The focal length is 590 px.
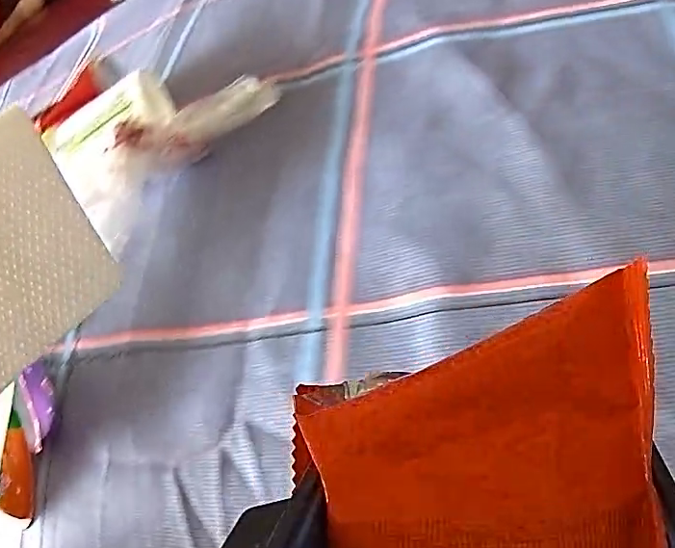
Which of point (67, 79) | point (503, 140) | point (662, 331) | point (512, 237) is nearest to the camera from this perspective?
point (662, 331)

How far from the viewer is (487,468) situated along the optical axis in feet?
0.328

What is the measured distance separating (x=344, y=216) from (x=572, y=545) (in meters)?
0.192

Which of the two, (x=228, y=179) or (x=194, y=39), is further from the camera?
(x=194, y=39)

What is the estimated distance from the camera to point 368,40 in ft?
1.071

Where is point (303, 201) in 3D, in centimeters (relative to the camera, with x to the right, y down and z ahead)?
(-1.6, -3.4, 27.8)

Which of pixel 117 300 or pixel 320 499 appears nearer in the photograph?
pixel 320 499

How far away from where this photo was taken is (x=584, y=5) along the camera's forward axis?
268 mm

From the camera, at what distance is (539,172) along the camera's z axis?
0.742 ft

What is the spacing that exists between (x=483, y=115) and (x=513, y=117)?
14 mm

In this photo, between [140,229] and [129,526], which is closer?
[129,526]

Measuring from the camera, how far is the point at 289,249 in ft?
0.871

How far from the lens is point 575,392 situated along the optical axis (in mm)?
97

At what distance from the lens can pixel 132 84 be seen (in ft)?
1.079

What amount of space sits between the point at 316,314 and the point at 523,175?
101 mm

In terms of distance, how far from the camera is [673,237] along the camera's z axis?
0.611 ft

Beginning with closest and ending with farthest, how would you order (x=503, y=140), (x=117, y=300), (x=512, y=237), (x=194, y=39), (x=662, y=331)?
(x=662, y=331), (x=512, y=237), (x=503, y=140), (x=117, y=300), (x=194, y=39)

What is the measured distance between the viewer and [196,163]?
1.100ft

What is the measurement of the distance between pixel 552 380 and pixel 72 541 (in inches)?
9.64

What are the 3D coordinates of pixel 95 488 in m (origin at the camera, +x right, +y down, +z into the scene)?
(-0.119, 0.096, 0.251)

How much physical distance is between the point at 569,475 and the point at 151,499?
19.6 cm

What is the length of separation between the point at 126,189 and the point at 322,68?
0.128 meters

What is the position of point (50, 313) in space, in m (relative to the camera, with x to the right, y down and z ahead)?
(-0.093, 0.011, 0.173)
